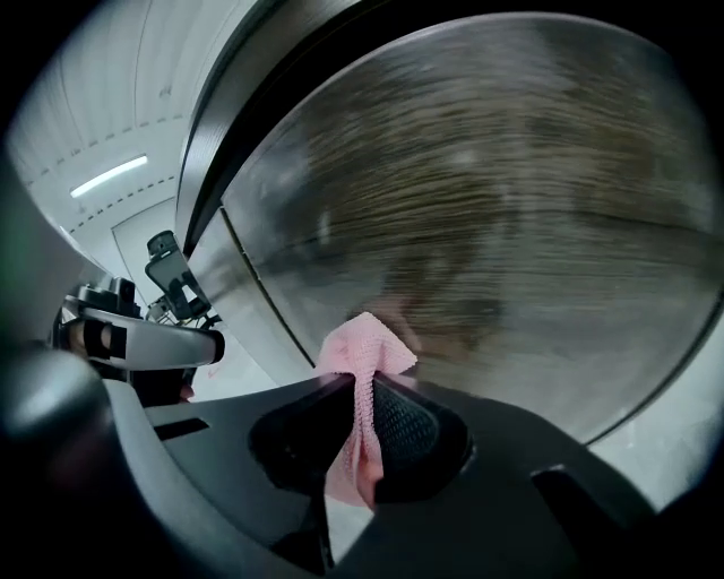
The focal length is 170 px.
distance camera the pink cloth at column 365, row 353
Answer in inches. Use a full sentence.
The pink cloth at column 365, row 353 has a depth from the camera of 4 inches.
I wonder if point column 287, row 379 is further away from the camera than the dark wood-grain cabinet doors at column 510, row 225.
Yes.
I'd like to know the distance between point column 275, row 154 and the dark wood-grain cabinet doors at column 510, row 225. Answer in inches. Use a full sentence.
The vector from point column 275, row 154 to the dark wood-grain cabinet doors at column 510, row 225 has a length of 5 inches.
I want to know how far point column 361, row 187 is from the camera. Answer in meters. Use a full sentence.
The distance from the camera to point column 361, row 187 is 0.07 meters.
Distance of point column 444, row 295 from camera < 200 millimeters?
Yes.
